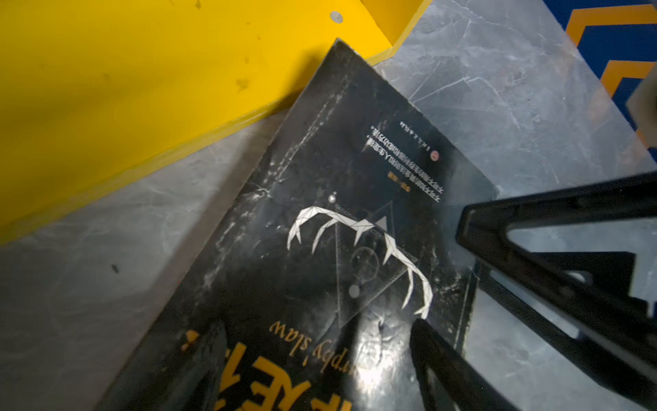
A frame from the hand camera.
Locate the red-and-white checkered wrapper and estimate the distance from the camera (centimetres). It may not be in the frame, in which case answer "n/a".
n/a
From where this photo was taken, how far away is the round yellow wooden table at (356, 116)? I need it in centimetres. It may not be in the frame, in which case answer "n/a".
n/a
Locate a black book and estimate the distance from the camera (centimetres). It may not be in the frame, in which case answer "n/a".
(320, 249), 11.3 centimeters
